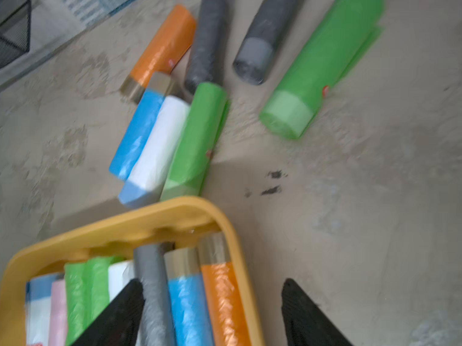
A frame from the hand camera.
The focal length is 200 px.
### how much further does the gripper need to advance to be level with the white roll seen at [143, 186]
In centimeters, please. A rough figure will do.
17 cm

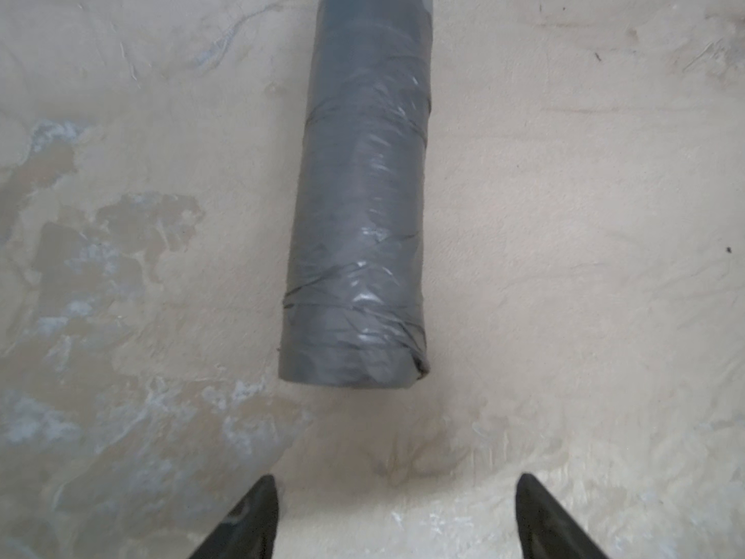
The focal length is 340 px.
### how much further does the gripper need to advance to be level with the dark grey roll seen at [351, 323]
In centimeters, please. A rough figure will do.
2 cm

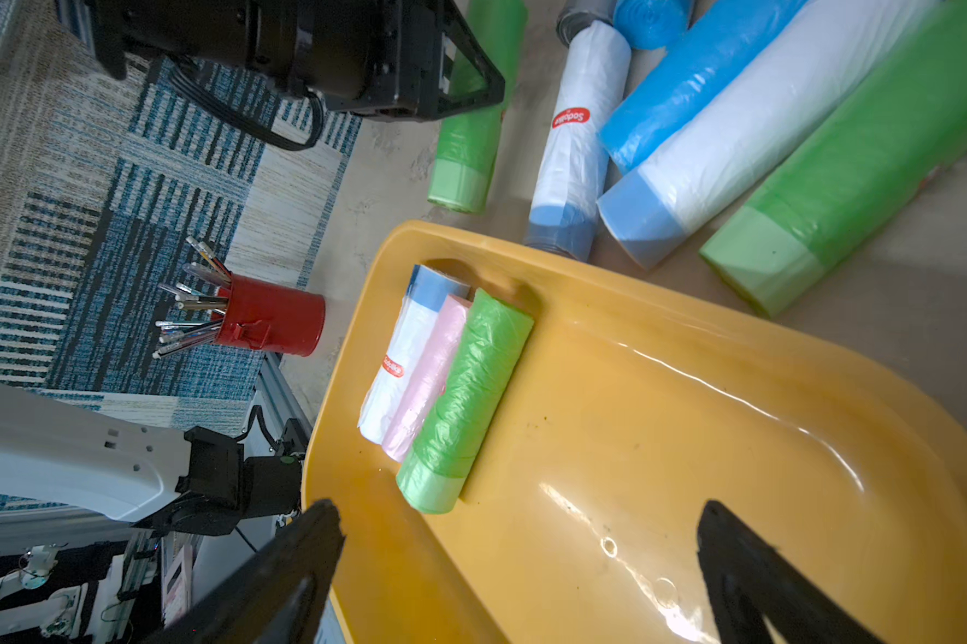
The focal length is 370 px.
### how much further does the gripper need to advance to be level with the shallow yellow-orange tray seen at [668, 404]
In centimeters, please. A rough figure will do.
10 cm

